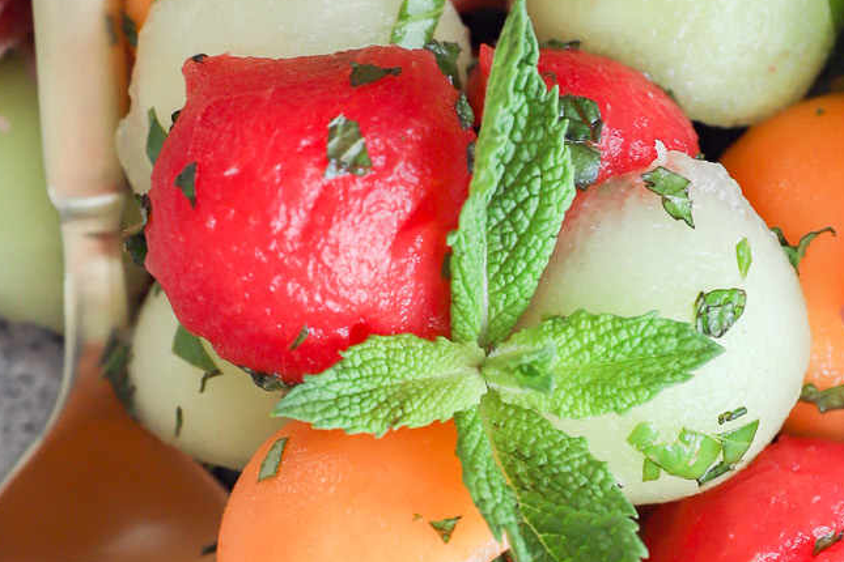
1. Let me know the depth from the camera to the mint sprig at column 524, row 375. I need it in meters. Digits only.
0.21
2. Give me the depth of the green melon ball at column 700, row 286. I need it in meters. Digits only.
0.22
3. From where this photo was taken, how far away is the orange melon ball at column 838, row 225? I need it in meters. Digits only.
0.24
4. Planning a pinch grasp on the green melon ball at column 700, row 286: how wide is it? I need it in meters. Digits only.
0.03
